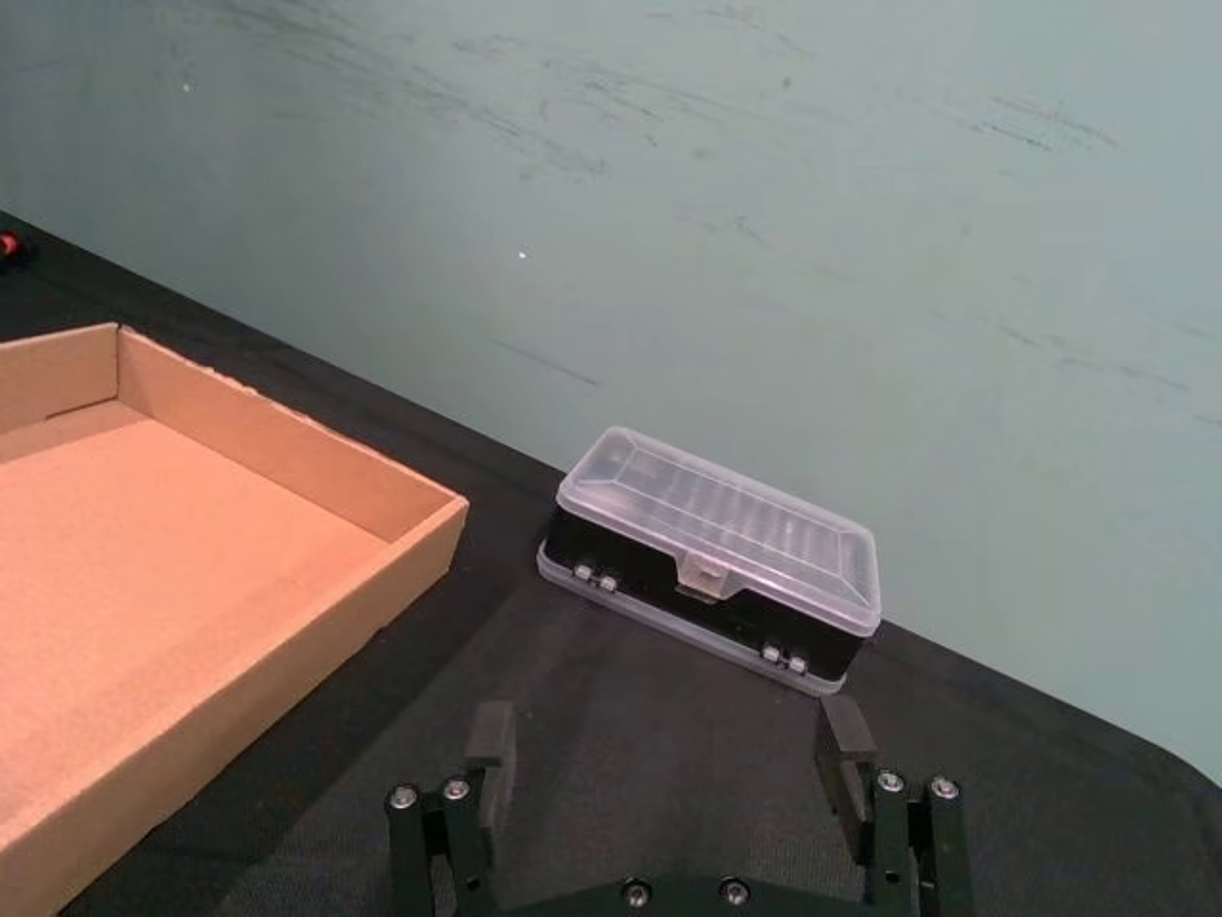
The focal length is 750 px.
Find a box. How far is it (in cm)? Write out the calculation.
Position in the image: (673, 539)
Opposite edges: (558, 491), (875, 627)
Size in the image = √((875 − 558)² + (627 − 491)²) = 345 px
Actual size ≈ 15.0 cm
Depth = focal length × actual size ÷ size in the image = 750 × 15.0 ÷ 345 = 32.6 cm
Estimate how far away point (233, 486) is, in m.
0.344
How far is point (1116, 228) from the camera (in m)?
0.541
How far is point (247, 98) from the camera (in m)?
0.744
